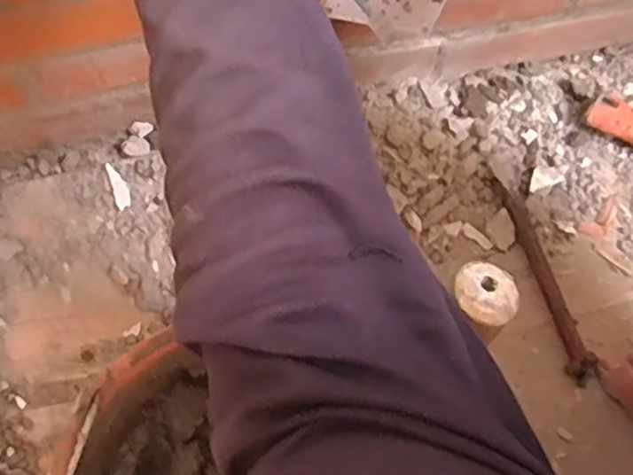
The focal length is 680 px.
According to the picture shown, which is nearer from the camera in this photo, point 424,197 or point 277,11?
point 277,11

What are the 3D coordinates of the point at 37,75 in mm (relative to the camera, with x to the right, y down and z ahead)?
(-231, -134, 560)

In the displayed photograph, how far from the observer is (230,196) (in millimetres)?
232

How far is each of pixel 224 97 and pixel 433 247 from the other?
1.397 feet

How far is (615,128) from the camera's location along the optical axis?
2.113ft

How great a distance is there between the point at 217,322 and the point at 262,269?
0.076 feet

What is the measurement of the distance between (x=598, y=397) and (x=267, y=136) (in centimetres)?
48.9

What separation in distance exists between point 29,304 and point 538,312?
0.464 m

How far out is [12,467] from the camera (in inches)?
22.91

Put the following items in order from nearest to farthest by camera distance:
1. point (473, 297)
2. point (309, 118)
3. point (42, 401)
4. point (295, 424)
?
point (295, 424) → point (309, 118) → point (473, 297) → point (42, 401)

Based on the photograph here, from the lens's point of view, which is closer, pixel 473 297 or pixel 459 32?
pixel 473 297

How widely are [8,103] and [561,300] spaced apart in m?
0.518

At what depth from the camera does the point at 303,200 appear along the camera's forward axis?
0.769 feet

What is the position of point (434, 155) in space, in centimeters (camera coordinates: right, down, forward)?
(11.4, -7.9, 64.9)

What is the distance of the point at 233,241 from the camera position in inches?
9.07

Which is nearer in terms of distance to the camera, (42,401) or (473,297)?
(473,297)

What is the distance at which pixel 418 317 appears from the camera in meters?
0.251

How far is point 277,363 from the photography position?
0.708 ft

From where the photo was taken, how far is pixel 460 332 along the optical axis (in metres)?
0.258

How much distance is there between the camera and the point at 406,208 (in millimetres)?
637

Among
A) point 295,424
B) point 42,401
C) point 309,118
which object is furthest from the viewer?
point 42,401

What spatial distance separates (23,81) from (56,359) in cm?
24.4

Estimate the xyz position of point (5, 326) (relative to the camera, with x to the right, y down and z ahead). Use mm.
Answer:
(-282, 81, 614)
